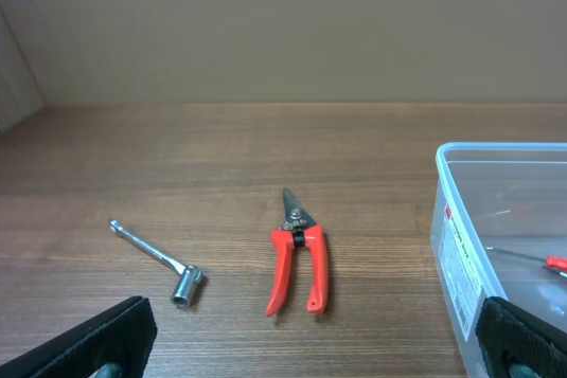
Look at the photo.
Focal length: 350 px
Compared to the container near (535, 199), is the red pliers near (300, 233) more to the left or to the right in this photo?
left

Is the gripper currently left of the printed label near (462, 279)? (Y/N)
Y

In camera depth, does carrying the red pliers near (300, 233) to the printed label near (462, 279) take it farther from the lens or closer to the lens?
closer

is the printed label near (462, 279) down or up from the container near (535, 199) in the frame
down

